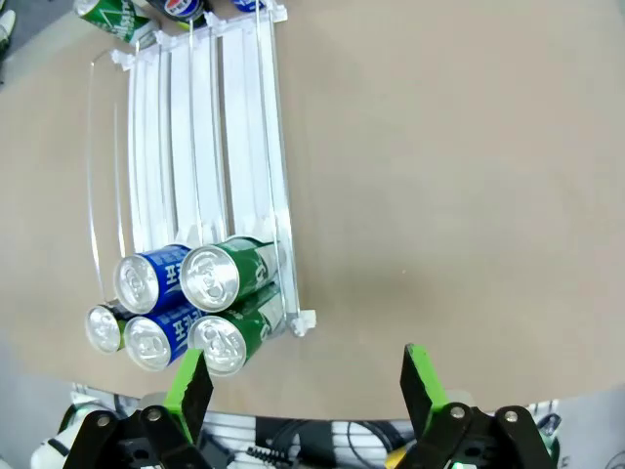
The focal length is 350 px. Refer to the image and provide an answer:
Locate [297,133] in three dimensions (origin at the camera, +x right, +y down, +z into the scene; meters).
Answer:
(-0.017, -0.121, 0.380)

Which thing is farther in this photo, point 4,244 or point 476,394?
point 4,244

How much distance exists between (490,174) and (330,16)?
0.841 ft

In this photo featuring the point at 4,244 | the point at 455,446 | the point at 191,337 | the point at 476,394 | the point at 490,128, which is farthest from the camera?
the point at 4,244

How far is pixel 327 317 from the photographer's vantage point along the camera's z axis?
1.292 ft

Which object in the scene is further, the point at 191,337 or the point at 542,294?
the point at 542,294

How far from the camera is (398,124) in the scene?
1.175 ft

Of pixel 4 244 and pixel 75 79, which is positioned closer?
pixel 75 79

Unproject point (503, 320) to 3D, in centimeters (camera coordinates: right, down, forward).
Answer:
(21.3, 8.7, 35.4)

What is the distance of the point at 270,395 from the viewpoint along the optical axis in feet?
1.374

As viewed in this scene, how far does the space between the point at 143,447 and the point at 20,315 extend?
0.694 m

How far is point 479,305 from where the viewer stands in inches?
14.12

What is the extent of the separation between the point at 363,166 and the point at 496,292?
20.1 centimetres

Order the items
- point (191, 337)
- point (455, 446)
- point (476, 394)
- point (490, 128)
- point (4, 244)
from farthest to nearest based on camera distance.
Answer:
point (4, 244) > point (476, 394) > point (490, 128) > point (191, 337) > point (455, 446)

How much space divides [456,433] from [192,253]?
23.1 centimetres

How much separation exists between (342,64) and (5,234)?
68.2 cm

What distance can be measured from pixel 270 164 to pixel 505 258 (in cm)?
27.7

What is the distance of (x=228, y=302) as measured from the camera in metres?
0.259

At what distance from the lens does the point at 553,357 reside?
34.4 centimetres

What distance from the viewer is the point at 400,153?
1.184ft

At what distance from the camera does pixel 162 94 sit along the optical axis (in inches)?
15.85

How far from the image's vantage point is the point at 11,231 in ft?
1.665

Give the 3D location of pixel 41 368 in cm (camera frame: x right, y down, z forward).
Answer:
(-53.3, 24.7, 52.2)
